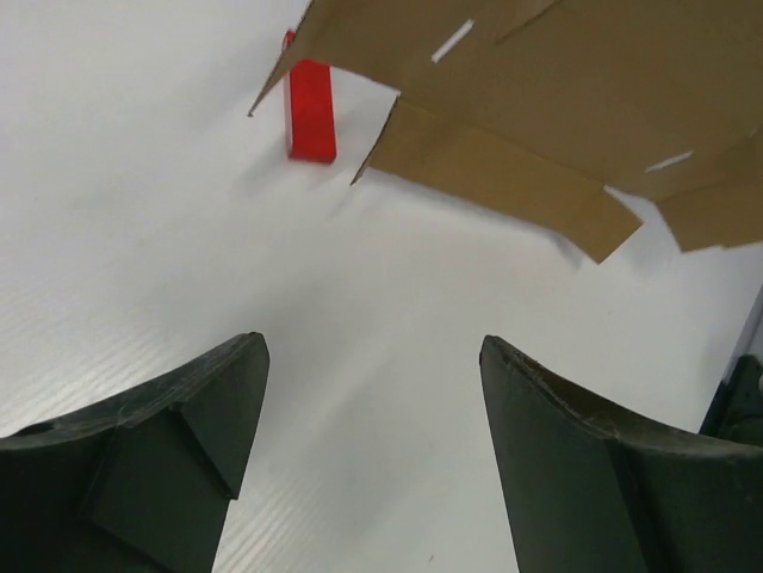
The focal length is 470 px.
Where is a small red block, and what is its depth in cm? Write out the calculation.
Position in the image: (311, 114)
Endpoints: (286, 113), (331, 109)
Size in pixels = sqrt((331 - 286)**2 + (113 - 109)**2) = 45 px
Physical size ~ 2.9 cm
Depth = focal length * physical size / size in pixels = 470 * 2.9 / 45 = 30.3 cm
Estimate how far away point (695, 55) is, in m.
0.20
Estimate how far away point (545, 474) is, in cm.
8.7
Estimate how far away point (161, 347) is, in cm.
23.3
